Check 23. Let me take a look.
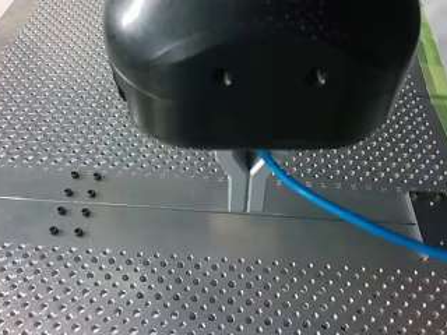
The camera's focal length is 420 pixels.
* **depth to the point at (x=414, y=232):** 531 mm.
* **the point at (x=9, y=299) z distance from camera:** 452 mm.
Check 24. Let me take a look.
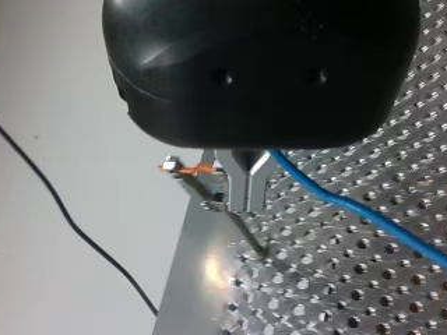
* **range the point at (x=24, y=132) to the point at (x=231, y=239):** 1271 mm.
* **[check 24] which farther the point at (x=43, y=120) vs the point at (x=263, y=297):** The point at (x=43, y=120).
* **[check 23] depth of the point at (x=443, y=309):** 464 mm.
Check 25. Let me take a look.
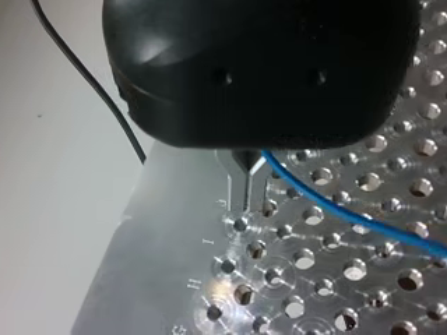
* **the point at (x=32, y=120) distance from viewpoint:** 1311 mm.
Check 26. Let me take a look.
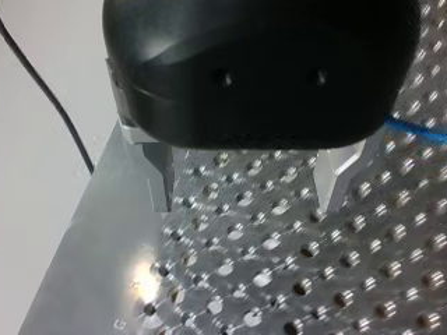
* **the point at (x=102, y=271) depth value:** 225 mm.
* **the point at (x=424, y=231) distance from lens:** 224 mm.
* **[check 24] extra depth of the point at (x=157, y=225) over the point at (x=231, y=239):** 807 mm.
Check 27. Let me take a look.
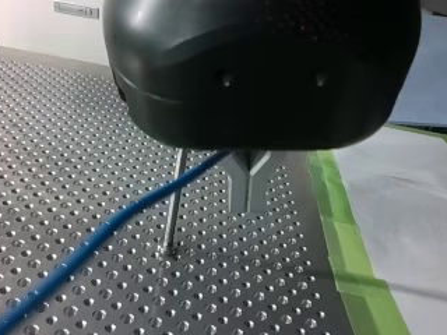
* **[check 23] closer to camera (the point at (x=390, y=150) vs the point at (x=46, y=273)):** The point at (x=46, y=273).
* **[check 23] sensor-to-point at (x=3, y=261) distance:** 482 mm.
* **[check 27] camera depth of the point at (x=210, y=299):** 332 mm.
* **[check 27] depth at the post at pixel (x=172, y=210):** 348 mm.
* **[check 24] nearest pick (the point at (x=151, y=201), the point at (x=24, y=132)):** The point at (x=151, y=201).
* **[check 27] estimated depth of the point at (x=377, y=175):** 604 mm.
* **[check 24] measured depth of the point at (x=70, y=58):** 1521 mm.
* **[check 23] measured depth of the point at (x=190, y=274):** 483 mm.
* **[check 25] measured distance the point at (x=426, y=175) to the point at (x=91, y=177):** 1055 mm.
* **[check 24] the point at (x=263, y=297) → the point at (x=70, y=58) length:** 1407 mm.
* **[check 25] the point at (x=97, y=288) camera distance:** 193 mm.
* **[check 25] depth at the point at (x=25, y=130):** 1296 mm.
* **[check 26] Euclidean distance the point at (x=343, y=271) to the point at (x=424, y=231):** 49 mm.
